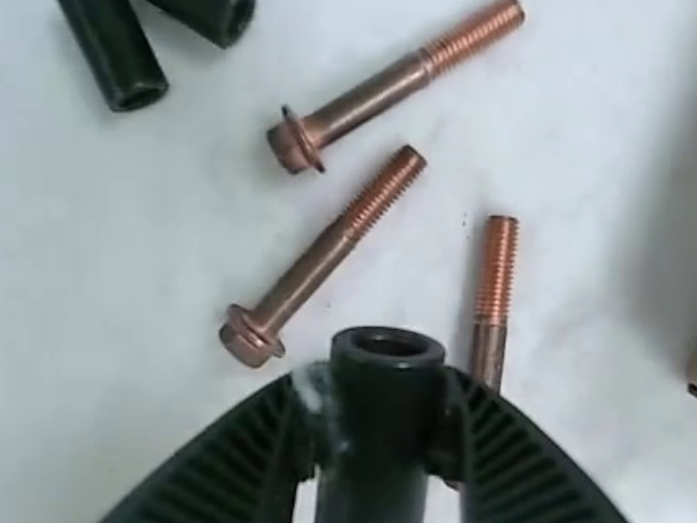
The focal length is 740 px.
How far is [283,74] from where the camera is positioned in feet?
0.68

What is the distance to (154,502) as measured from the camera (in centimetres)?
9.5

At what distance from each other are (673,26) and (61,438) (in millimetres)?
207

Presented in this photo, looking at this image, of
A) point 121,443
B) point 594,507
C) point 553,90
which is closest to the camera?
point 594,507

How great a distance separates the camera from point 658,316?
7.50 inches

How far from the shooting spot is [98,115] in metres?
0.22

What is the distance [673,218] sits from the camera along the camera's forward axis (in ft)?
0.62

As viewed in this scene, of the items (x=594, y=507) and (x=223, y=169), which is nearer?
(x=594, y=507)

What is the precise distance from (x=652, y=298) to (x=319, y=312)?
0.09 m

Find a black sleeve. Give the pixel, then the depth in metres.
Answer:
(382, 455), 0.118 metres

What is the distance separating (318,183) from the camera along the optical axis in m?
0.21

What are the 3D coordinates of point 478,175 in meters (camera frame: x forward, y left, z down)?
(0.197, -0.035, -0.023)

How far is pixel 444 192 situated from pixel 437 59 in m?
0.04

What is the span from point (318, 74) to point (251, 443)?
4.84 inches

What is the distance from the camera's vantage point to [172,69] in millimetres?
212

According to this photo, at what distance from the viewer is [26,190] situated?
22.3 cm

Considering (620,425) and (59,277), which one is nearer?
(620,425)

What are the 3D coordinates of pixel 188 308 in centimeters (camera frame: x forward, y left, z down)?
(21.6, 4.6, 1.3)
